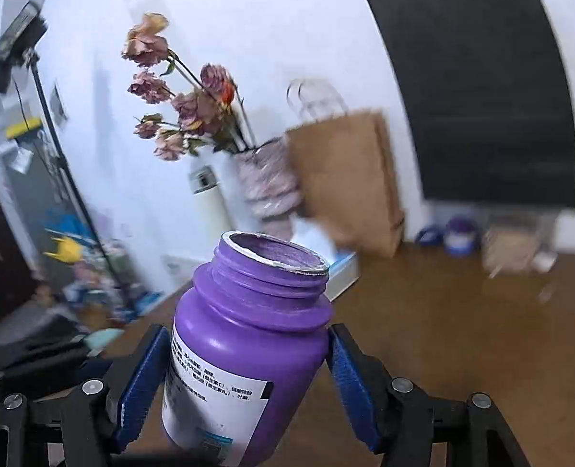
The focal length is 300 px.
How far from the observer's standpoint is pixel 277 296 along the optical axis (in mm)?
88

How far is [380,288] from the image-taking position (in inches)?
17.77

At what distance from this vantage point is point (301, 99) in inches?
22.36

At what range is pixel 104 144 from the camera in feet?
4.00

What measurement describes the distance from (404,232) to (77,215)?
2.52 metres

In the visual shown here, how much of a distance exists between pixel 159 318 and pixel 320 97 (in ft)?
1.79

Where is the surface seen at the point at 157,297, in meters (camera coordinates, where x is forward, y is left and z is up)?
(1.637, 0.785, -0.388)

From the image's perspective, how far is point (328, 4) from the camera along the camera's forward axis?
0.42 metres

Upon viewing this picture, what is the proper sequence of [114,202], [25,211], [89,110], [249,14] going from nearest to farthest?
[249,14] < [89,110] < [114,202] < [25,211]

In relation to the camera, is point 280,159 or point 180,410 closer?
point 180,410

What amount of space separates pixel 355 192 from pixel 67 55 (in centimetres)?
168.6

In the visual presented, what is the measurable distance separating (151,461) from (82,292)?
2.49 meters

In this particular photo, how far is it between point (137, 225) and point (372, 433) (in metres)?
1.56

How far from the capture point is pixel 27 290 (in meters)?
2.83

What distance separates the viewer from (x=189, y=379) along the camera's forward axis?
0.285 feet

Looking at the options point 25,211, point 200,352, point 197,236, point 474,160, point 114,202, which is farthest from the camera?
point 25,211

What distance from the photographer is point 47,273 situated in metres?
2.06

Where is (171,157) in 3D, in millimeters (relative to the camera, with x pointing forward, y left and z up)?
(577, 241, 164)

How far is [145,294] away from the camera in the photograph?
1711mm

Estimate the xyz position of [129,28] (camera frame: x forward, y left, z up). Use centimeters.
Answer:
(72.2, 50.5, 72.2)

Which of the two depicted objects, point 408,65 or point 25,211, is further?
point 25,211

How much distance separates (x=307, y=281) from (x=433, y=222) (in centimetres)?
52.2

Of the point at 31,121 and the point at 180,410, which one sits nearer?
the point at 180,410
